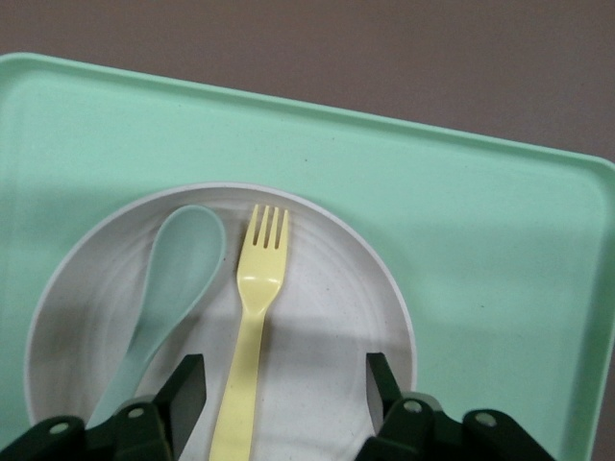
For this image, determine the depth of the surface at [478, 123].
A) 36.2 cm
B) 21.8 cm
B)
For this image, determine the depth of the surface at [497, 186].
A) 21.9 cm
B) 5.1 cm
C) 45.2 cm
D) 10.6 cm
A)
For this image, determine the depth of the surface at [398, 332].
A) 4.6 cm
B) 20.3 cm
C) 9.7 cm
B)
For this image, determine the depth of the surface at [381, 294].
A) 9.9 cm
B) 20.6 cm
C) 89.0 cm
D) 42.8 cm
B)
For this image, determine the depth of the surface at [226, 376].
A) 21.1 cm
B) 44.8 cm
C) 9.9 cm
A)
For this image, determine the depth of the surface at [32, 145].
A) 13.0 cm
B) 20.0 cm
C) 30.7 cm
B)
